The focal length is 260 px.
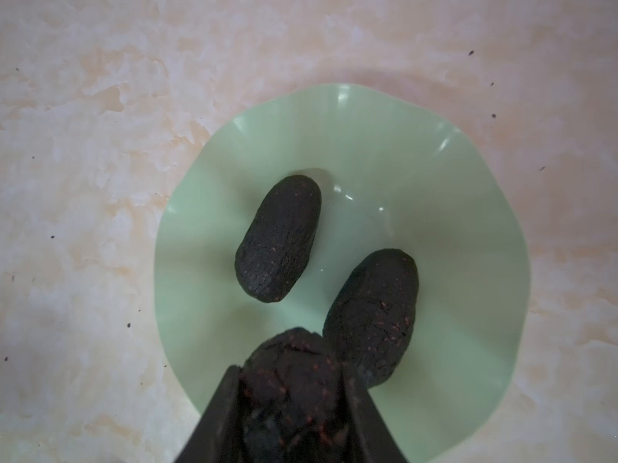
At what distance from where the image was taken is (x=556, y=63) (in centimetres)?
22.4

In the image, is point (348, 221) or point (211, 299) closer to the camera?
point (211, 299)

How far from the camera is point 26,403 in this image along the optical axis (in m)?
0.232

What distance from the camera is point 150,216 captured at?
0.241 metres

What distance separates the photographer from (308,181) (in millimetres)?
196

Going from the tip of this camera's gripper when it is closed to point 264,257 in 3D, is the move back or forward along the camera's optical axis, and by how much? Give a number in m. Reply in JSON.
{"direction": "forward", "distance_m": 0.082}

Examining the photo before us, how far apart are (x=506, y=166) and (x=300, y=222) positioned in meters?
0.171

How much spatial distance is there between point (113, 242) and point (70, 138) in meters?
0.123

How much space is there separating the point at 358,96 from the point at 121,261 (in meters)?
0.250

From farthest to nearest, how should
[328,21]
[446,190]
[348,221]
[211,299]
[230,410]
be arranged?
[328,21] > [348,221] > [211,299] > [446,190] > [230,410]

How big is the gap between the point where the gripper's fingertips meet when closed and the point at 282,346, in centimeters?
1.1

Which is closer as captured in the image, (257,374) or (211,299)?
(257,374)

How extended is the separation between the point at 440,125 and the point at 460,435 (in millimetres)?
162

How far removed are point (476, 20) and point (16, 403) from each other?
54.1 centimetres

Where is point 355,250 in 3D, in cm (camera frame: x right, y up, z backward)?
(3.6, -1.5, -21.6)

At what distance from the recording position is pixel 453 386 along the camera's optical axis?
6.34 inches

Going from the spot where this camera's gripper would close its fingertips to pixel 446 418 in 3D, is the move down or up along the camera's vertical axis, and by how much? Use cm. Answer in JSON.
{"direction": "down", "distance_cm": 4.7}

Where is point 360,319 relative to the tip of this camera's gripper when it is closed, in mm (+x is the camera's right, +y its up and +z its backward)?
(39, 0, -68)

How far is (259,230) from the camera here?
0.590ft

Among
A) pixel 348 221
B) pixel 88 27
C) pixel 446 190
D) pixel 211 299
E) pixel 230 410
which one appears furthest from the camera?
pixel 88 27

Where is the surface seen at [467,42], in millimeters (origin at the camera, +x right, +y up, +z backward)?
(133, 150, -232)

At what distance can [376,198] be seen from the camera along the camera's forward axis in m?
0.209

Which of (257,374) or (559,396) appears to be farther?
(559,396)

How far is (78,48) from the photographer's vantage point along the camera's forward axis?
10.58 inches

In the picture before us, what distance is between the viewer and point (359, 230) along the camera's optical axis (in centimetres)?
21.7

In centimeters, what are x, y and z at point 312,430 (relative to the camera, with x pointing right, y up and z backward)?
(0.1, -5.2, -7.3)
